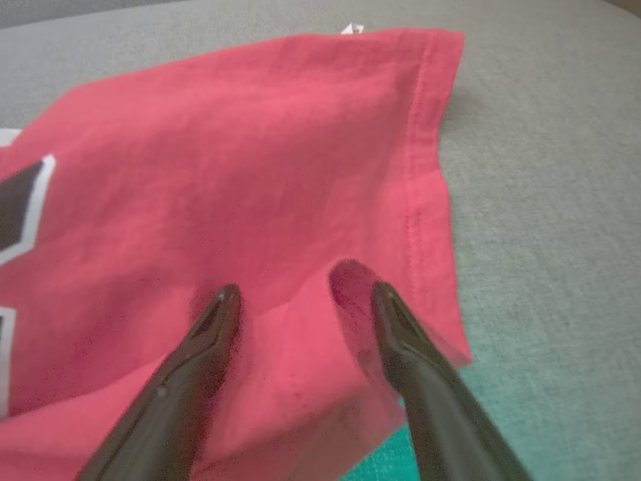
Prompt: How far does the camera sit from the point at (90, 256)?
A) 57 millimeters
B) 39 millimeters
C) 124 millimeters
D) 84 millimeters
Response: D

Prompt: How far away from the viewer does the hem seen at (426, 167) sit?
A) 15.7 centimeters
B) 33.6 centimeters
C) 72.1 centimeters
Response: A

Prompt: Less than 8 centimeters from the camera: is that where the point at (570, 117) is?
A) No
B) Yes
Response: A

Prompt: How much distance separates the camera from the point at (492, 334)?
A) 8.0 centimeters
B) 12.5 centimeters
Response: B

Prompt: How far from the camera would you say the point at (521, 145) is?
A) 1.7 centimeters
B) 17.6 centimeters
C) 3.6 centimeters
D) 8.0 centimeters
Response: B

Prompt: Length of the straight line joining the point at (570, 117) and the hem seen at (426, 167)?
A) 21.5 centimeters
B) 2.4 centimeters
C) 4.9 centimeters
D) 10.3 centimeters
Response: D

